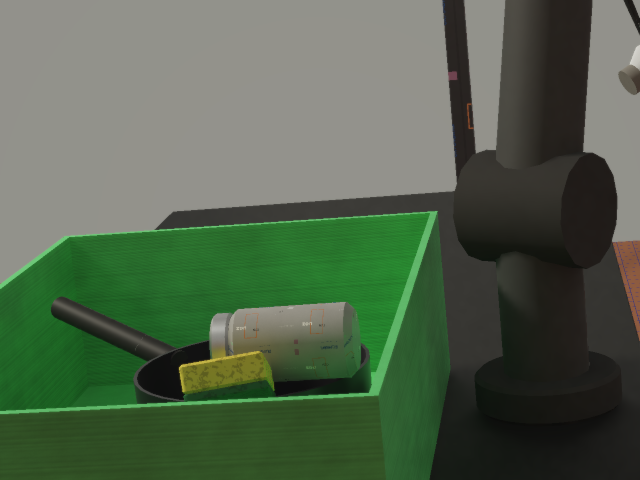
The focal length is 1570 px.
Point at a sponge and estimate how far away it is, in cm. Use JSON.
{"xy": [228, 378], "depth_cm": 113.7}
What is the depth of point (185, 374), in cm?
113.9
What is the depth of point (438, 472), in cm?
137.2
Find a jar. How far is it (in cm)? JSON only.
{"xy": [293, 339], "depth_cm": 123.8}
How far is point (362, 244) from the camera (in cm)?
163.3
